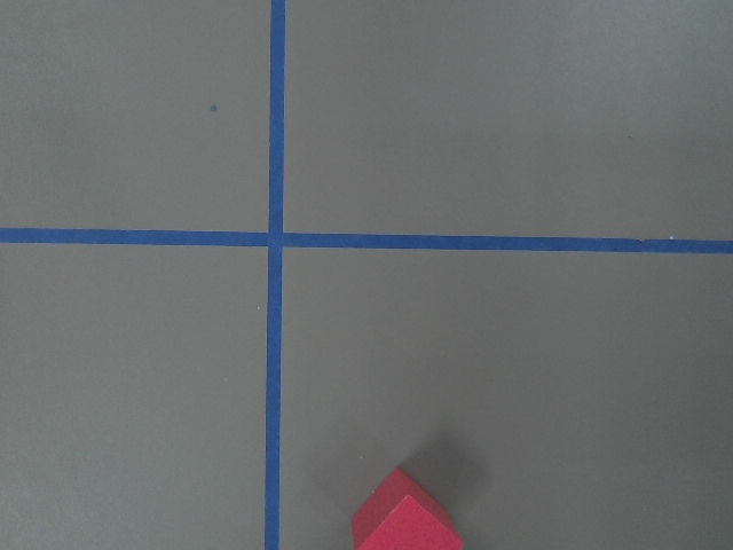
Looking through the camera, the spot at x=174, y=312 is about 36.8 centimeters away.
The camera sees the spot at x=157, y=430 at a depth of 36.9 centimeters.
From where the picture was taken, the spot at x=182, y=444 is about 37.0 centimeters away.
Going straight from the spot at x=174, y=312 to the spot at x=157, y=430 covers 8.3 centimeters.
The camera is separated from the spot at x=349, y=158 by 37.5 centimeters.
The distance from the spot at x=261, y=305 to the spot at x=349, y=158 is 12.0 centimeters.
The spot at x=442, y=120 is at a depth of 37.9 centimeters.
